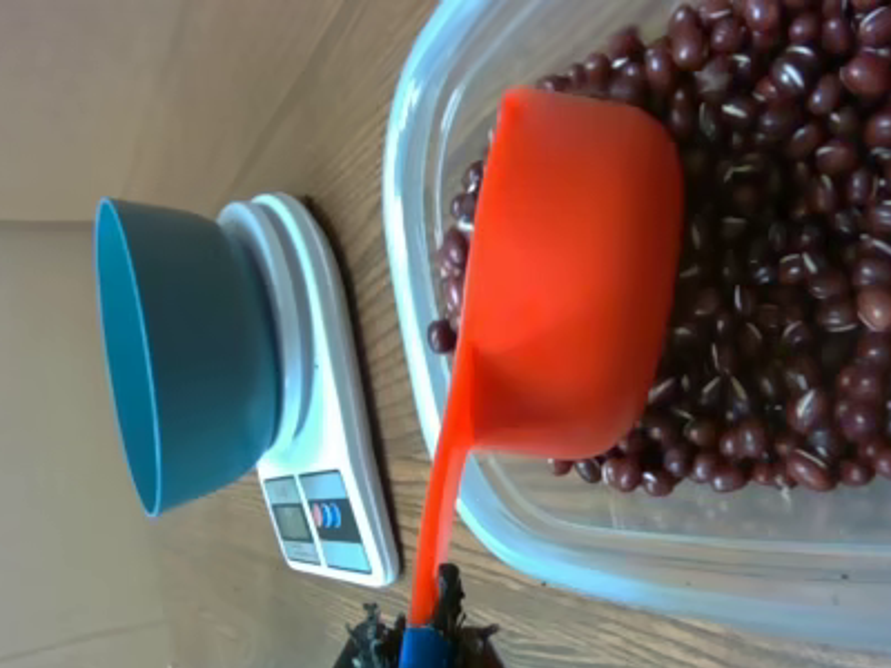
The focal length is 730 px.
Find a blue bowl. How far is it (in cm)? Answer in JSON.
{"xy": [188, 323], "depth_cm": 31.7}
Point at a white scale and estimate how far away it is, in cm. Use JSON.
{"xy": [321, 482], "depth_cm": 38.4}
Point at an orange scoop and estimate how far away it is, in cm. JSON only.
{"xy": [584, 259], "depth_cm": 10.6}
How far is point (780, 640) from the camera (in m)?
0.180
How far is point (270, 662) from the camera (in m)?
0.608
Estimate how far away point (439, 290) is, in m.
0.167
